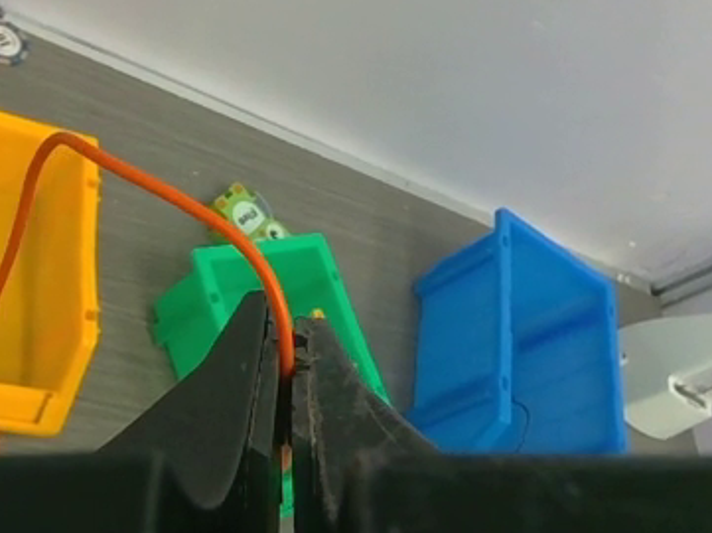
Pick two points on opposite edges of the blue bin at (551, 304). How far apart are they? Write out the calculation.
Physical span ≈ 17.8 cm
Opposite edges: (421, 331), (616, 331)
Span in the image = 616 - 421 = 195 px
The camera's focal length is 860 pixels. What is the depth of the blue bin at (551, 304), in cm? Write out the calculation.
Depth = focal length × physical span / span in the image = 860 × 17.8 / 195 = 78.5 cm
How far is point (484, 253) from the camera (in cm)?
73.4
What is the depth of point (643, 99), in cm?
79.5
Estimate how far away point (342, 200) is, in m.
0.80
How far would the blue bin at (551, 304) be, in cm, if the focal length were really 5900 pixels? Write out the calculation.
Depth = focal length × physical span / span in the image = 5900 × 17.8 / 195 = 538.6 cm
